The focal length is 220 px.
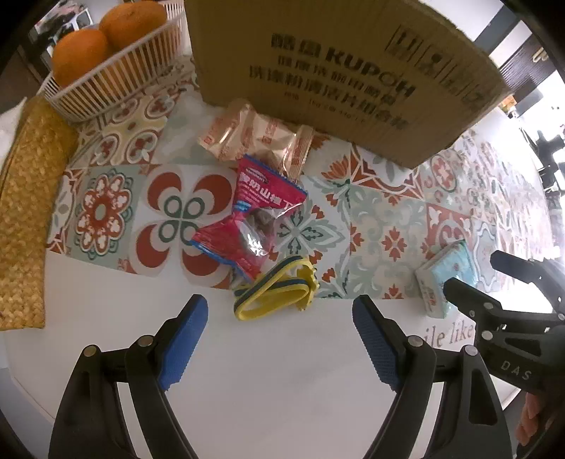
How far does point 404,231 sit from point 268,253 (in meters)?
0.129

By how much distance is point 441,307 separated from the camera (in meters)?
0.146

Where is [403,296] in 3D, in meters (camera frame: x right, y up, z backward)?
(0.112, -0.051, -0.170)

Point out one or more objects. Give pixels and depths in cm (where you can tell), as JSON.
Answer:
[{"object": "woven straw mat", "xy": [25, 211]}, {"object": "copper foil packet", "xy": [254, 141], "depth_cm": 14.8}, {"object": "red snack packet", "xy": [250, 218], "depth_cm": 14.2}, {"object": "cardboard box", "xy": [335, 71], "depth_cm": 11.3}]

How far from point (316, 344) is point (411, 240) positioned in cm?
12.9

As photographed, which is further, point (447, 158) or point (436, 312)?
point (447, 158)

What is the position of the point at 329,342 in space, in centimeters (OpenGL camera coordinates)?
(4.0, -8.2, -15.7)

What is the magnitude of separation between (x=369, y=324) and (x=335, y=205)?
111 mm

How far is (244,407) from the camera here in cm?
14.0

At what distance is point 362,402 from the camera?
0.149 meters

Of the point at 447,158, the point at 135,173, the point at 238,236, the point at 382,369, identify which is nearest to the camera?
the point at 382,369

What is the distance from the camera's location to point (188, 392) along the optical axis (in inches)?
5.37

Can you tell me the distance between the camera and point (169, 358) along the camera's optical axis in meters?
0.064

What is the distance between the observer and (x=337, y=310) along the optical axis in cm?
16.2

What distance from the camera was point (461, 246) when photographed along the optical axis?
158 mm

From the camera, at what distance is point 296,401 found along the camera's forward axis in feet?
0.476

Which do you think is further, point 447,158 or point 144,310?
point 447,158

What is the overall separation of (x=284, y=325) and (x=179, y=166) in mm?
159
